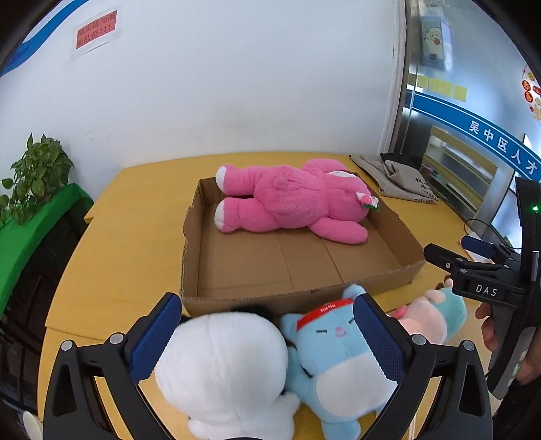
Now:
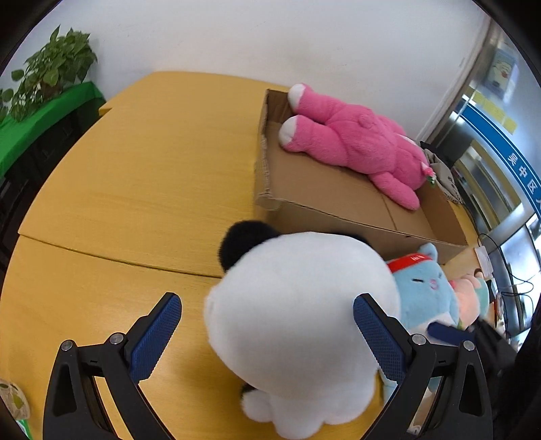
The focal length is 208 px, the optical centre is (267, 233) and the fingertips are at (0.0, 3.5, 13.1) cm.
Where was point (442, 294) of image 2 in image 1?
[349, 339]
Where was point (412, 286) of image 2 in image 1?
[315, 338]
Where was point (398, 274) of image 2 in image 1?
[304, 329]
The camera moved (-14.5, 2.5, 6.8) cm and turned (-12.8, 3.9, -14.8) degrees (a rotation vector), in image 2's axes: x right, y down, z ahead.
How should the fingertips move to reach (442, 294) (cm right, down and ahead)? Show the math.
Same point in image 1: (349, 339)
Lens distortion: too large to triangulate
Estimated depth ≈ 16.8 cm
Right of the camera ≈ 20.0 cm
Down from the camera ≈ 7.0 cm
Offset = (right, down, depth) − fingertips = (20.0, 7.0, 16.8) − (0.0, 3.5, 13.1) = (20.0, 3.5, 3.7) cm
Between the fingers? no
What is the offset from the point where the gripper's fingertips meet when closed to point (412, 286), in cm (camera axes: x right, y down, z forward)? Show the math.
Same point in image 1: (315, 338)
Lens distortion: too large to triangulate
Estimated depth ≈ 18.4 cm
Right of the camera ≈ 15.9 cm
Down from the camera ≈ 5.9 cm
Offset = (right, down, depth) − fingertips = (15.9, 5.9, 18.4) − (0.0, 3.5, 13.1) = (15.9, 2.4, 5.3) cm
Between the fingers? no
